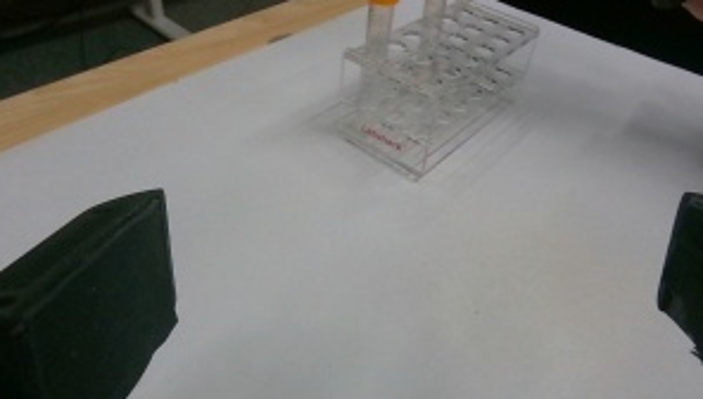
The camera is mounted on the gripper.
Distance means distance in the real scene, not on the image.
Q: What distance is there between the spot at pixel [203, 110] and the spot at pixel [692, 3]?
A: approx. 37.5 cm
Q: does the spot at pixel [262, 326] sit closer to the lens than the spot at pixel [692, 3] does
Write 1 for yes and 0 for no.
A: 1
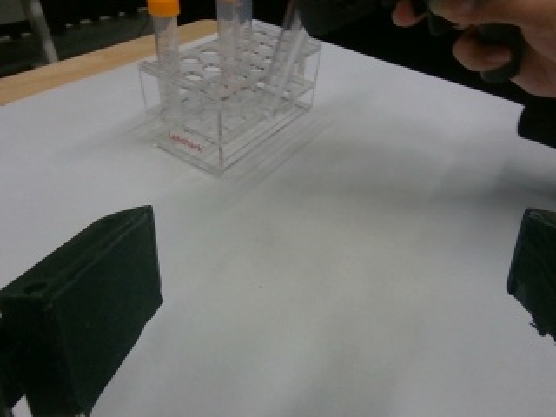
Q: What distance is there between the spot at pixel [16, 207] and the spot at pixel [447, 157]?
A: approx. 36.7 cm
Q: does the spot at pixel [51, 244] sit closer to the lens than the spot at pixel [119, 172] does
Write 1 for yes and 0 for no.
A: 1
